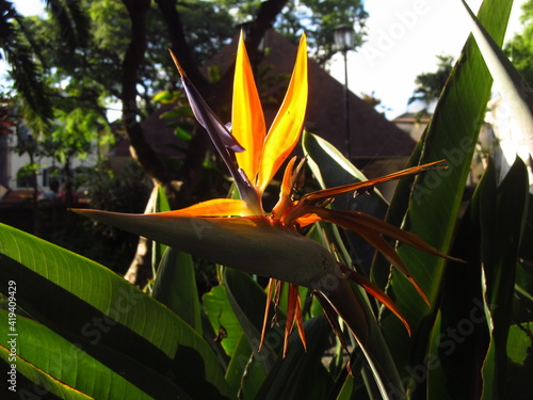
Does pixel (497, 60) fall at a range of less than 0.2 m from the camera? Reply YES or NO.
NO
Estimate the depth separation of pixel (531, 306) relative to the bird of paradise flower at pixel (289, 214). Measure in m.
0.239 m
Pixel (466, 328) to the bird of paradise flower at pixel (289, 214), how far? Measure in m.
0.217 m
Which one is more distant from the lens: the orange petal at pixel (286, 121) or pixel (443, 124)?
pixel (443, 124)
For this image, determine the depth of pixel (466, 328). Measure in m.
0.648 m
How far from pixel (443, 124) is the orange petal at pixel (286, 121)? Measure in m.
0.202 m
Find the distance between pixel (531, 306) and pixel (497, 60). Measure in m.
0.349 m
